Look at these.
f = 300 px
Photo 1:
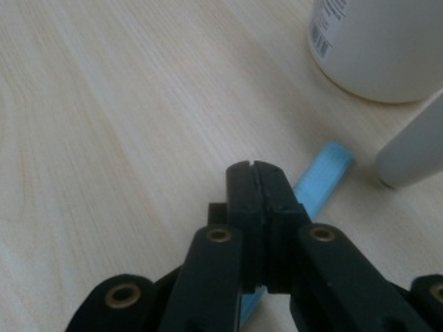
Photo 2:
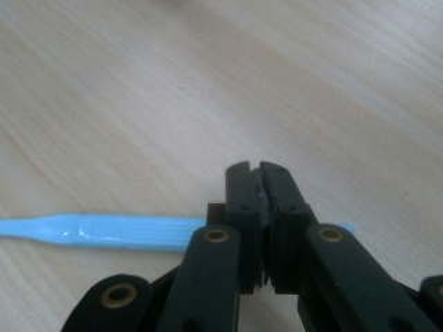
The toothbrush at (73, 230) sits 4.7 inches from the camera.
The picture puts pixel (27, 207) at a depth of 5.1 inches.
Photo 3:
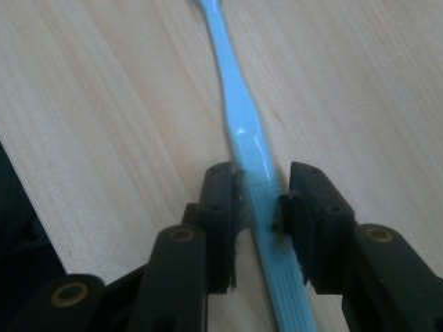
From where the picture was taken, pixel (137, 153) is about 4.6 inches away.
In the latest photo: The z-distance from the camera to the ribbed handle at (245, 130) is 4.5 inches.
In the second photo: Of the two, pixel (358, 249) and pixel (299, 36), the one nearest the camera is pixel (358, 249).
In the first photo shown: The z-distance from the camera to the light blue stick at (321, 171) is 4.7 inches.
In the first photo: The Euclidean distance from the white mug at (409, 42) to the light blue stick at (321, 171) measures 2.1 inches.
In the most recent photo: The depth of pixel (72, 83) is 4.6 inches.
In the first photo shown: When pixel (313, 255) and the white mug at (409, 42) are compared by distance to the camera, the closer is pixel (313, 255).
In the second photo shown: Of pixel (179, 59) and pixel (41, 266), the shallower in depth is pixel (41, 266).
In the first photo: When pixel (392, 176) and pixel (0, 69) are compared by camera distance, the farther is pixel (0, 69).
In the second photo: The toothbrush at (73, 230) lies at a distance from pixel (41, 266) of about 0.7 inches.
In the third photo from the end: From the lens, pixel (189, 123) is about 5.2 inches away.
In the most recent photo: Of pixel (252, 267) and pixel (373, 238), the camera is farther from pixel (252, 267).
